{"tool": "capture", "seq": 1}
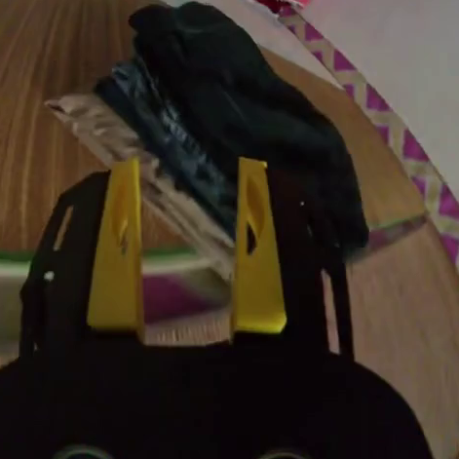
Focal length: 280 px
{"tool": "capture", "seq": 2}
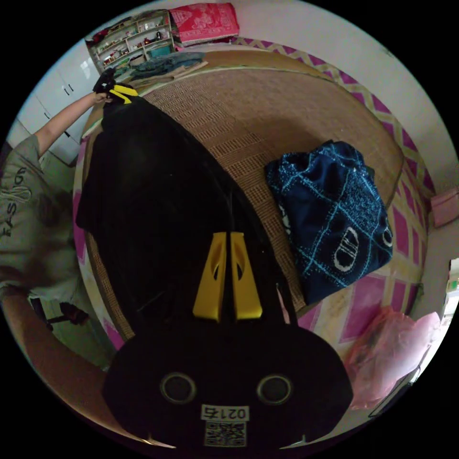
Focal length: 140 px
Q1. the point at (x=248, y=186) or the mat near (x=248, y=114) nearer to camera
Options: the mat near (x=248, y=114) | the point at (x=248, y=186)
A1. the point at (x=248, y=186)

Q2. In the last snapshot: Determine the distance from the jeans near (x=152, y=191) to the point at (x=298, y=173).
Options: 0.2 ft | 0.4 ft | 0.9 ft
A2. 0.9 ft

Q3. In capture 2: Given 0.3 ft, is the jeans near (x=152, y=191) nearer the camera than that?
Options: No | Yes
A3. No

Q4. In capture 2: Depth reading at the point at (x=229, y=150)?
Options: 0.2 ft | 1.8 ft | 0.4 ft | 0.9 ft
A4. 0.9 ft

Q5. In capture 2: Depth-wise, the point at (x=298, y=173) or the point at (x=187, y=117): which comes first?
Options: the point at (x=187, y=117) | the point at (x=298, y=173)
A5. the point at (x=298, y=173)

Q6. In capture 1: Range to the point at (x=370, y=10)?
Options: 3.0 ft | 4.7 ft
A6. 4.7 ft

